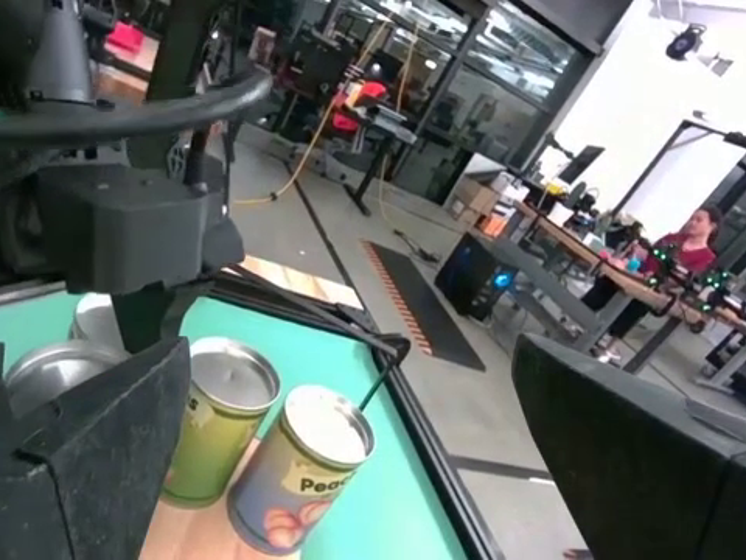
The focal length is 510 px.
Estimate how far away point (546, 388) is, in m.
0.094
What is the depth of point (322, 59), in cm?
391.3
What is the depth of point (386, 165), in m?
5.200
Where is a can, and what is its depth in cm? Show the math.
Pixel: (311, 453)
Edge pixels: (258, 447), (338, 496)
Size in the image = sqrt((338 - 258)**2 + (496 - 447)**2) = 94 px
Physical size ~ 6.2 cm
Distance from the camera = focal length * physical size / size in the image = 510 * 6.2 / 94 = 33.6 cm
